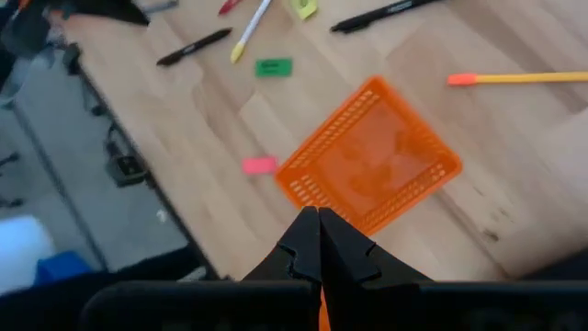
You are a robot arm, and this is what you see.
I need to know which of the spot at pixel [173, 42] and the spot at pixel [534, 265] is farther from the camera. Answer: the spot at pixel [173, 42]
I need to know which of the spot at pixel [61, 243] and the spot at pixel [510, 45] is farther from the camera. Answer: the spot at pixel [61, 243]
Let me know the depth of the spot at pixel [563, 71]. Answer: roughly 251 mm
depth from camera for the spot at pixel [397, 113] Answer: roughly 314 mm
In this picture, how far from the camera is the spot at pixel [407, 79]? Answer: roughly 306 mm
